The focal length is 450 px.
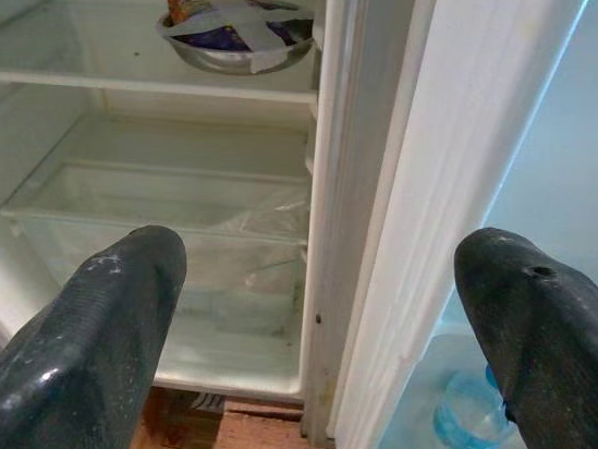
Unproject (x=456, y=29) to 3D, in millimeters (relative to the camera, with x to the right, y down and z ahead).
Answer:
(65, -80, 183)

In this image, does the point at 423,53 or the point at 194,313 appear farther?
the point at 194,313

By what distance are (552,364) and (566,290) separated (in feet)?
0.039

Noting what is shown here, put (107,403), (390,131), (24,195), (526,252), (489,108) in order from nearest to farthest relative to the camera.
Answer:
(107,403) → (526,252) → (489,108) → (390,131) → (24,195)

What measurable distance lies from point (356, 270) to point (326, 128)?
0.121 metres

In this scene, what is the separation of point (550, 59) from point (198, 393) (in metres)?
0.850

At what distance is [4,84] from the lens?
1.673ft

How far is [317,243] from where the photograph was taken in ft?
1.197

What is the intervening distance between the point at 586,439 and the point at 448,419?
0.442 meters

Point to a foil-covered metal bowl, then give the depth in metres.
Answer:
(233, 35), 0.412 metres

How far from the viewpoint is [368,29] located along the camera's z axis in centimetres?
23.0

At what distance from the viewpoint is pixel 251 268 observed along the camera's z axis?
565 millimetres

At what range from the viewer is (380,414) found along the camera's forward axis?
14.96 inches

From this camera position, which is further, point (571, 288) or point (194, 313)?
point (194, 313)

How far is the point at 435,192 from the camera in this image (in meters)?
0.227

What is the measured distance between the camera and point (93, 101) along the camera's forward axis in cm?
69.4

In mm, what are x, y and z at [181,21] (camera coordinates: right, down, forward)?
(-115, -199, 434)

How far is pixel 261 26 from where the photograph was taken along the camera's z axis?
43.0 cm
